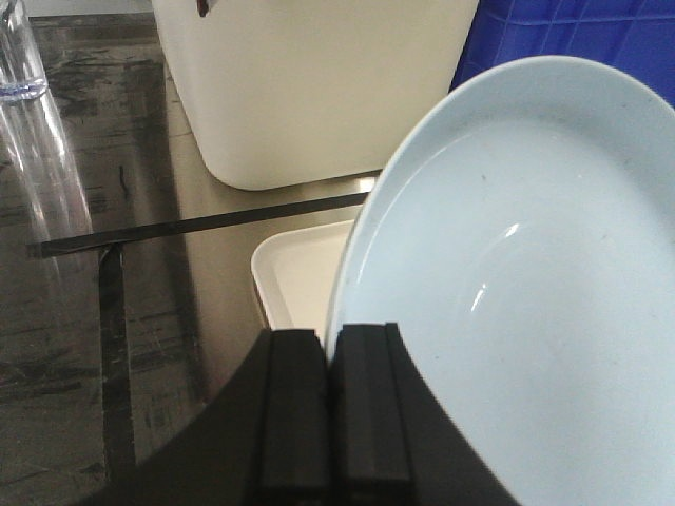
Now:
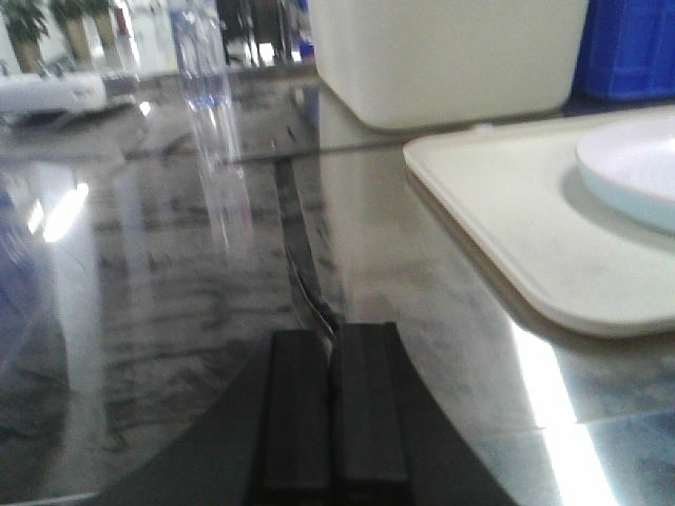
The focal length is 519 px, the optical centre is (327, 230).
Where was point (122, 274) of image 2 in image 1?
out of view
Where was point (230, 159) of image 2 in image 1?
[40, 245]
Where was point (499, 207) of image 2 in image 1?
hidden
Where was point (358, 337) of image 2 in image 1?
on the gripper
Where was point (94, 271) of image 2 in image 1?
out of view
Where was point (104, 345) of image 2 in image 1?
out of view
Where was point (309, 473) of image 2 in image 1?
on the gripper
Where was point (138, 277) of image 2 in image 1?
out of view
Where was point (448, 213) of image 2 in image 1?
hidden
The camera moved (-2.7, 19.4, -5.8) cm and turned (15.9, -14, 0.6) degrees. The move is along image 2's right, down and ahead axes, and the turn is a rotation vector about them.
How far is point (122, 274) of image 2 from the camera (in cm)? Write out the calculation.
In image 1: out of view, so can't triangulate
Depth by eye ≈ 30.9 cm
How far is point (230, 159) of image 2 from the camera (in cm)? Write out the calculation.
In image 1: (40, 245)
Lens distortion: small
With the camera's turn undone = (40, 245) rotated by (-15.9, 14, -0.6) degrees = (181, 388)
Shift in y = 388 − 159 = 229 px
Pixels from centre = 388 − 230 = 158 px
Depth = (focal length × move down − pixels from centre × move ahead) ÷ shift = (519 × 19.4 − 158 × (-5.8)) ÷ 229 = (10068.6 − (-916.4)) ÷ 229 = 10985 ÷ 229 = 48.0 cm
